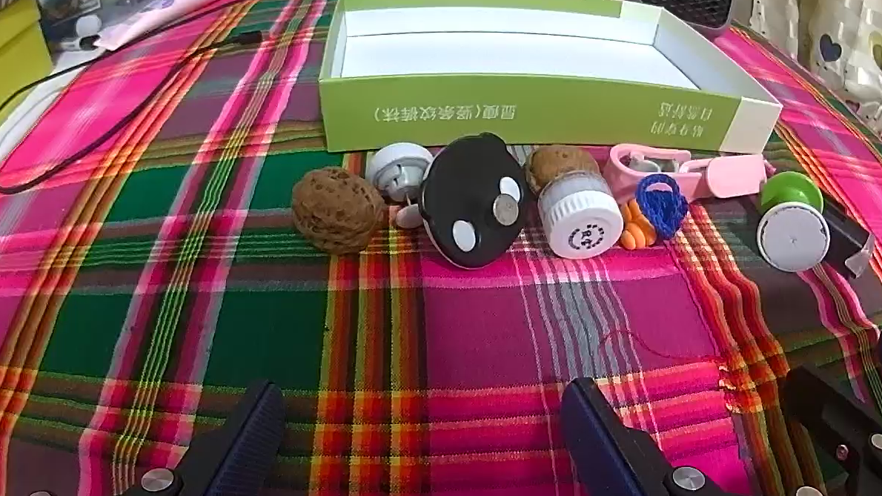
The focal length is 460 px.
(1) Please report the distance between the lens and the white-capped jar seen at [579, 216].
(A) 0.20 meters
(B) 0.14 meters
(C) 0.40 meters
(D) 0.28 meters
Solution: B
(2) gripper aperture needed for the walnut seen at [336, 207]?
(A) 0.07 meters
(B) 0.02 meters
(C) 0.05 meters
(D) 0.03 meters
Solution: D
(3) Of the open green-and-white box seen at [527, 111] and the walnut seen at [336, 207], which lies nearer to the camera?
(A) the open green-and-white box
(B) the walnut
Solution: B
